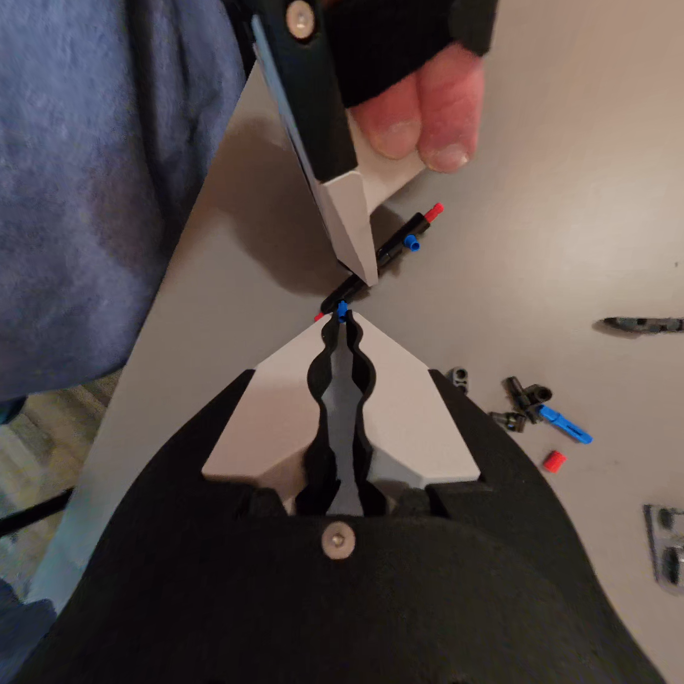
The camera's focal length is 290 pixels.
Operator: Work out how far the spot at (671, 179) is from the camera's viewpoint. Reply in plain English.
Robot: It's about 12.7 cm away.
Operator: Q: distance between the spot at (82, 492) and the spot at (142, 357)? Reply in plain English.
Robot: It comes to 13.2 cm.
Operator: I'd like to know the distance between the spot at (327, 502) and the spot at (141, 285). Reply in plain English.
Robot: 19.9 cm or so.
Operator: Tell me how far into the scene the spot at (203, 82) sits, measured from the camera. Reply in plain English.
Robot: It's roughly 18.4 cm from the lens.
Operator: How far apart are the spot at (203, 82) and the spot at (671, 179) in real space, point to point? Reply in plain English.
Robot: Roughly 25.9 cm.
